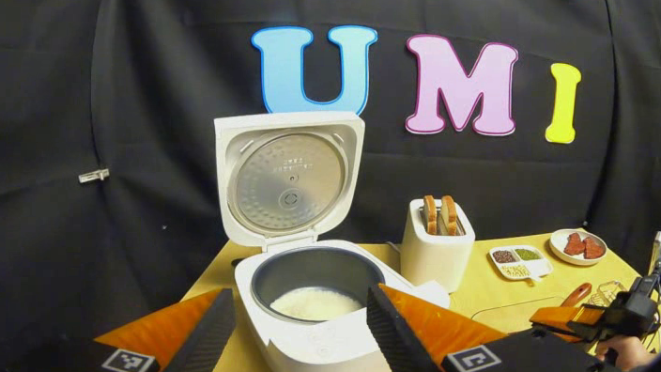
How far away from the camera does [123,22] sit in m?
0.597

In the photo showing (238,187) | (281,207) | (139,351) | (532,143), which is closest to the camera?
(139,351)

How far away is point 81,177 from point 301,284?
2.261 feet

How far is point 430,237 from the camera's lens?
0.555m

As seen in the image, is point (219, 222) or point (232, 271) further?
point (219, 222)

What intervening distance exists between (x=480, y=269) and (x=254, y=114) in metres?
0.747

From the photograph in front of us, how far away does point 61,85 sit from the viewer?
51.2 cm

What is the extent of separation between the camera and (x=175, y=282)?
35.04 inches

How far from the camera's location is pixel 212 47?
0.677 m

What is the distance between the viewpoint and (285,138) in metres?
0.425

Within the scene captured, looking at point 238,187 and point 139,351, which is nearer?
point 139,351

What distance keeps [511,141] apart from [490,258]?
0.393 meters

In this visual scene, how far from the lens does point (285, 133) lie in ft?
1.382

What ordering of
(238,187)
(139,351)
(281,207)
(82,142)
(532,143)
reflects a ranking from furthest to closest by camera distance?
(532,143)
(82,142)
(281,207)
(238,187)
(139,351)

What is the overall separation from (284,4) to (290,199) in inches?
23.34

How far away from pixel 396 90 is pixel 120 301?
115.5 cm

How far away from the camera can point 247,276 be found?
44.2 cm

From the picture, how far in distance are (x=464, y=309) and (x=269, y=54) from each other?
2.716ft

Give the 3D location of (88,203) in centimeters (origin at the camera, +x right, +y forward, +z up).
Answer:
(-69.4, 66.5, -8.0)

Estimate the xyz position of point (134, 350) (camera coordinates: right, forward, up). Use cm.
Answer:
(-6.3, 7.2, -6.8)

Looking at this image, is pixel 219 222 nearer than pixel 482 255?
No

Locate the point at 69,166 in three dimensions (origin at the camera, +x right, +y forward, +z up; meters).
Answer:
(-0.707, 0.588, 0.038)

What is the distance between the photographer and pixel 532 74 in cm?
71.0
